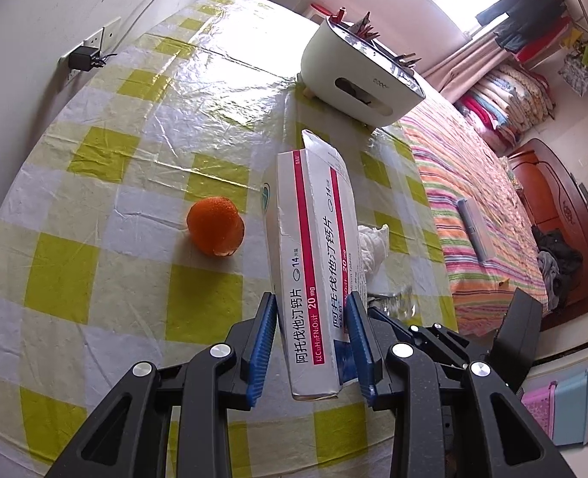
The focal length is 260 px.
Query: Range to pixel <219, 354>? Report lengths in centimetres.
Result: Depth: 7.7 centimeters.
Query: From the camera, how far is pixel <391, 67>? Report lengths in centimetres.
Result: Pixel <391, 67> sits about 34.0 centimeters away.
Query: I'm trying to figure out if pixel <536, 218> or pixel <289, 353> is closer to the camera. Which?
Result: Pixel <289, 353>.
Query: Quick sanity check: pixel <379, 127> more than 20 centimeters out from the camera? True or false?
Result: True.
